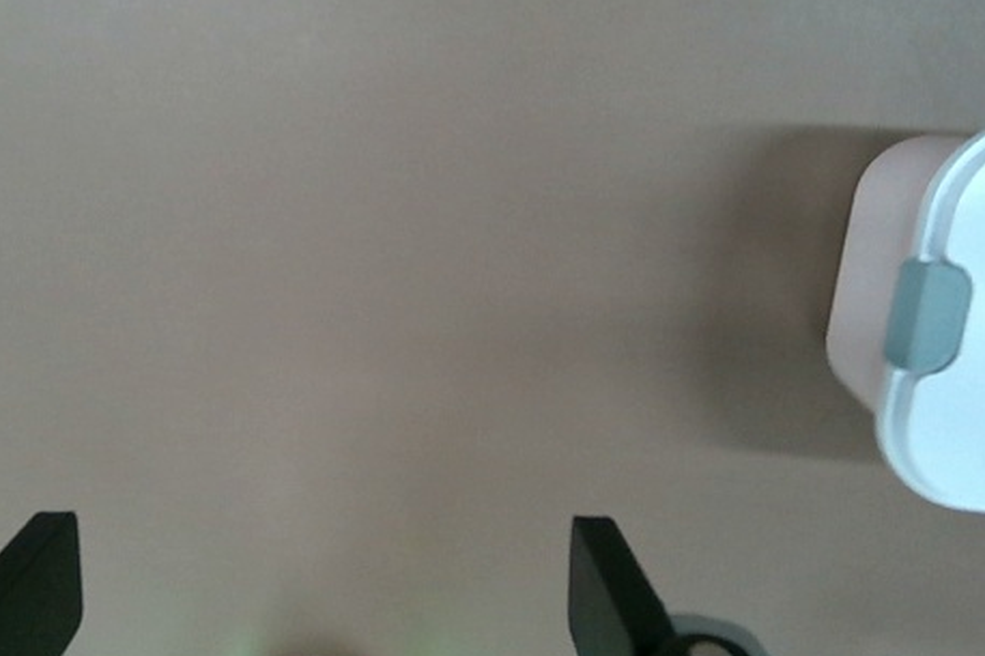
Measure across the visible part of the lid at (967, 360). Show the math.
Physical span ≈ 21.6 cm
Opposite edges: (967, 145), (967, 508)
Span in pixels = 508 − 145 = 363 px
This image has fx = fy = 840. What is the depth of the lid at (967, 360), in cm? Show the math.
Depth = focal length × physical span / span in pixels = 840 × 21.6 / 363 = 50.0 cm
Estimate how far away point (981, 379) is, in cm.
47.4
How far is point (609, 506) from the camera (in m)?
0.671
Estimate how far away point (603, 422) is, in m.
0.656
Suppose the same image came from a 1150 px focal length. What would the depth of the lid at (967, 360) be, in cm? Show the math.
Depth = focal length × physical span / span in pixels = 1150 × 21.6 / 363 = 68.4 cm
